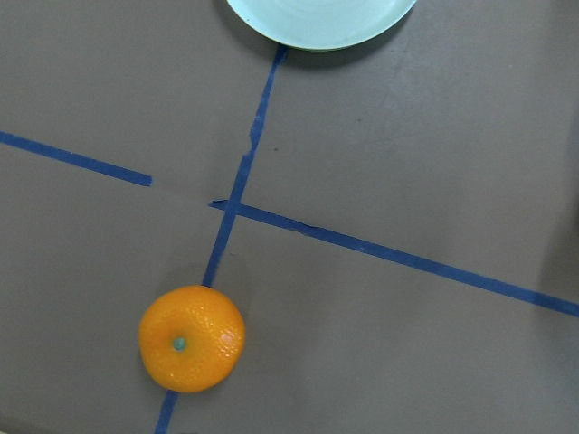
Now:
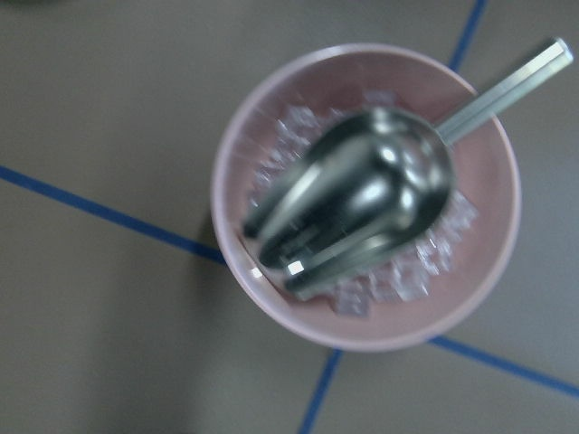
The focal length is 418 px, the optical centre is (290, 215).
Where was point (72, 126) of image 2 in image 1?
[398, 183]
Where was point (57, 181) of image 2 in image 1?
[390, 240]
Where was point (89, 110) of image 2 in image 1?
[411, 166]
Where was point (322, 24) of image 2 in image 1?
out of view
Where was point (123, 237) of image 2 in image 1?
[463, 291]
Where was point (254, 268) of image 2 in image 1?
out of view
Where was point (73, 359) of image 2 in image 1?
[429, 423]
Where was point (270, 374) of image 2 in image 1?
out of view
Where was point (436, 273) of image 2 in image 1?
out of view
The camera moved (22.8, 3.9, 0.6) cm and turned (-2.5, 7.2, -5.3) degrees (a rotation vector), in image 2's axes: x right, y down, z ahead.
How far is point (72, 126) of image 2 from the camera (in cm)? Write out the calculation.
Same point in image 1: (398, 183)
Lens distortion: small
Without the rotation = (398, 183) rotated by (2.5, -7.2, 5.3) degrees = (347, 173)
Parallax in x = 347 − 72 = 275 px
Pixels from centre = 347 − 290 = 57 px
Depth = (focal length × move right − pixels from centre × move ahead) ÷ parallax = (418 × 22.8 − 57 × 0.6) ÷ 275 = (9530.4 − 34.2) ÷ 275 = 9496.2 ÷ 275 = 34.5 cm
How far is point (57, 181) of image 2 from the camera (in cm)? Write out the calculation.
Same point in image 1: (390, 240)
Lens distortion: small
Without the rotation = (390, 240) rotated by (2.5, -7.2, 5.3) degrees = (334, 228)
Parallax in x = 334 − 57 = 277 px
Pixels from centre = 334 − 290 = 44 px
Depth = (focal length × move right − pixels from centre × move ahead) ÷ parallax = (418 × 22.8 − 44 × 0.6) ÷ 277 = (9530.4 − 26.4) ÷ 277 = 9504 ÷ 277 = 34.3 cm
